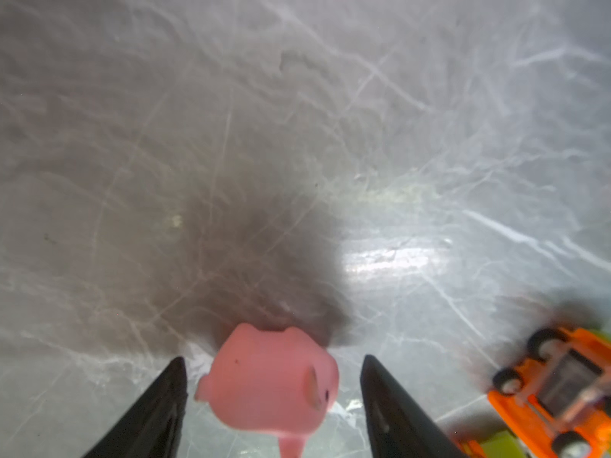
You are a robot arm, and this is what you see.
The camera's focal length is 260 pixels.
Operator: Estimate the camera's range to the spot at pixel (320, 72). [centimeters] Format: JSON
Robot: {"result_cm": 7.2}
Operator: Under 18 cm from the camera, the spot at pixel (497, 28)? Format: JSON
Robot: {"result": true}
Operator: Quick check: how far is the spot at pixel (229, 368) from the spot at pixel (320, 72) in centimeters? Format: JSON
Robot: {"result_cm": 8.7}
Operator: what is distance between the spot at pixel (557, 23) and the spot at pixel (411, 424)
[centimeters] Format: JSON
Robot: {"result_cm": 10.8}
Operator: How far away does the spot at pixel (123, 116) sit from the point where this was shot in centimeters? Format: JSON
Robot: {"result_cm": 6.7}
